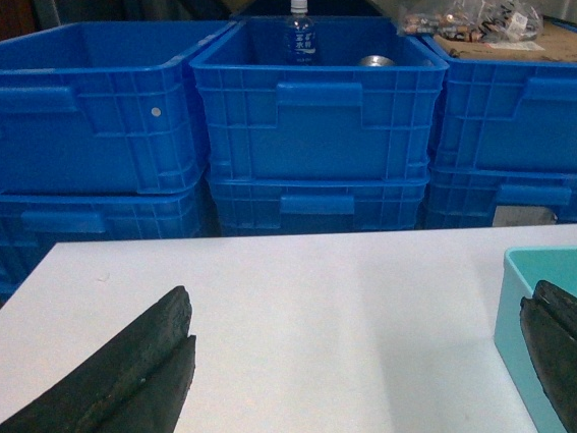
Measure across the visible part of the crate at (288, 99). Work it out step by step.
True span ≈ 28.8 cm
Edge pixels: (204, 99), (435, 99)
Span in pixels = 435 − 204 = 231 px
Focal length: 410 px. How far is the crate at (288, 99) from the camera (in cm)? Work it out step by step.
Distance = focal length × true span / span in pixels = 410 × 28.8 / 231 = 51.1 cm
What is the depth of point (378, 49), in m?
0.87
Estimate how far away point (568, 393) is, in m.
0.09
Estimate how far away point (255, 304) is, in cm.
44.7
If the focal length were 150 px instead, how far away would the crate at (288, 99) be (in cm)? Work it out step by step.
Distance = focal length × true span / span in pixels = 150 × 28.8 / 231 = 18.7 cm
